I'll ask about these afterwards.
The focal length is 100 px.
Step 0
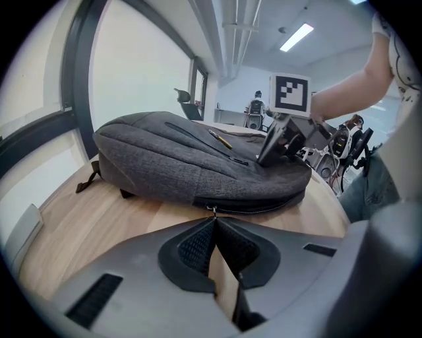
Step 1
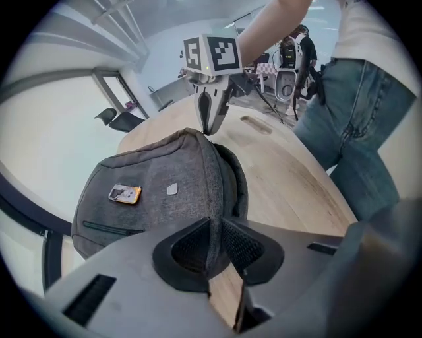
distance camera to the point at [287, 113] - 1.381 m.
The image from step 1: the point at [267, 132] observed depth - 0.221 m.
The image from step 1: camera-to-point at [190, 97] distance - 0.613 m.
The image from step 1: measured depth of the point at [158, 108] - 2.191 m.
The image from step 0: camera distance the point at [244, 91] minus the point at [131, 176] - 2.390 m.
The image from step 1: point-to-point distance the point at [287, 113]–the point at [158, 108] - 2.906 m.
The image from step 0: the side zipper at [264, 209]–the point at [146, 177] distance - 0.162 m.
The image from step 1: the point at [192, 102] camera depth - 0.524 m.
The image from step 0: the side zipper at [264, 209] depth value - 0.126 m.
